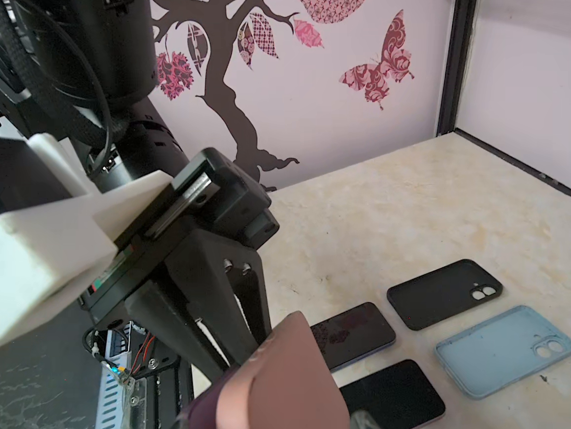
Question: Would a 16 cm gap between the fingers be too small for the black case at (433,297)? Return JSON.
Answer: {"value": false}

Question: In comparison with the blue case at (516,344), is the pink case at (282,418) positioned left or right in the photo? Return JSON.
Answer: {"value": "left"}

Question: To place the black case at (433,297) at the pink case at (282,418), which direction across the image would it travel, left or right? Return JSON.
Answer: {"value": "left"}

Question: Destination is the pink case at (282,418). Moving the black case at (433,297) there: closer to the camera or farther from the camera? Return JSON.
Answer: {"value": "closer"}

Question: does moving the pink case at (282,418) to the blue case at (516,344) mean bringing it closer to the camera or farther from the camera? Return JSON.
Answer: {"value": "farther"}

